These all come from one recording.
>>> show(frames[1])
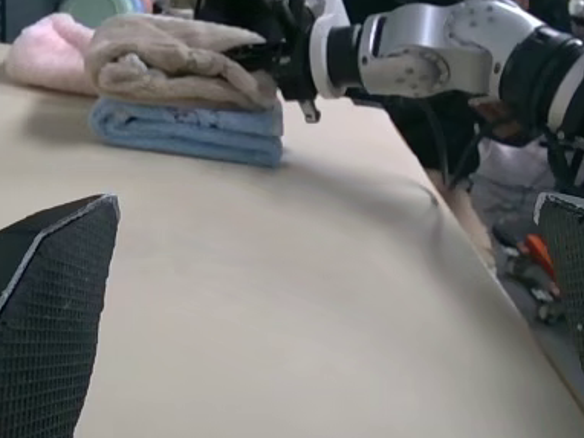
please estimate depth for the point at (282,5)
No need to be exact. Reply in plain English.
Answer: The camera is 466 millimeters from the point at (282,5).
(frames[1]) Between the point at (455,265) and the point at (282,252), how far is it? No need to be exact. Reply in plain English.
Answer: I get 109 millimeters.
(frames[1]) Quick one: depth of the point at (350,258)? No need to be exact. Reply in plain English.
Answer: I'd estimate 365 millimeters.
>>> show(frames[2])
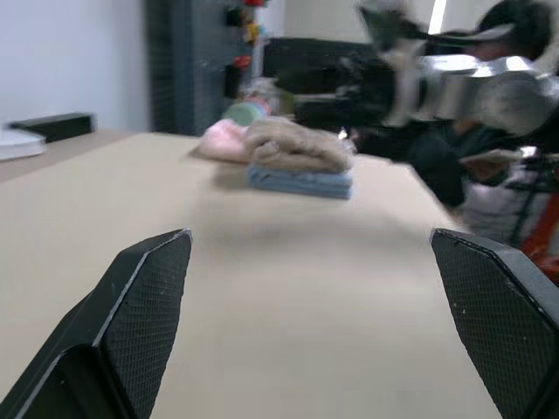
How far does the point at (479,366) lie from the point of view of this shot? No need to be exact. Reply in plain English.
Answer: Around 76 millimeters.
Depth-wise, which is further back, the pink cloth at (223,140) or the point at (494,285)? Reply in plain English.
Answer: That would be the pink cloth at (223,140).
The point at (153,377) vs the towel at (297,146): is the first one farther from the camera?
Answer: no
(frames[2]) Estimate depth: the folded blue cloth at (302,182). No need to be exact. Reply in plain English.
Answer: The camera is 487 millimeters from the folded blue cloth at (302,182).
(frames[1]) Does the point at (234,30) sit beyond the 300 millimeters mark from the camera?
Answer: yes
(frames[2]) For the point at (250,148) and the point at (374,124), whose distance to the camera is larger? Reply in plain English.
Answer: That would be the point at (250,148).
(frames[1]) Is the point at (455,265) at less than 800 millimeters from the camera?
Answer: yes
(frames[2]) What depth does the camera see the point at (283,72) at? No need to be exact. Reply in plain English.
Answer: Depth: 326 millimeters.
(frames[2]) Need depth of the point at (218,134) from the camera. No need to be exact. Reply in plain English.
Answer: About 626 millimeters.
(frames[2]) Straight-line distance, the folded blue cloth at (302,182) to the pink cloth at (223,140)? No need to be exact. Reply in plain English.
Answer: Straight line: 204 millimeters.
